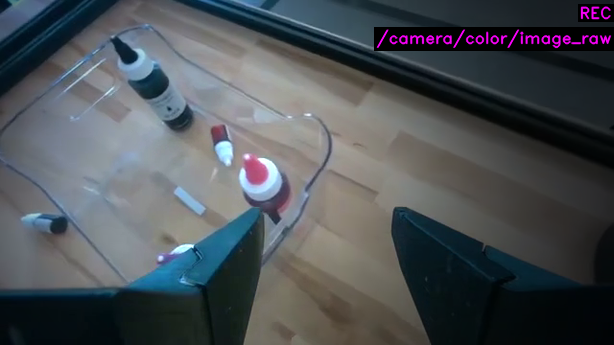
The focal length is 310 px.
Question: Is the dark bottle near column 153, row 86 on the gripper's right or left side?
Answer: left

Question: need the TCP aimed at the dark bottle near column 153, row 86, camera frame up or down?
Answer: up

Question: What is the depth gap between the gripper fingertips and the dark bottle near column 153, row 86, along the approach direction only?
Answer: 22.1 centimeters

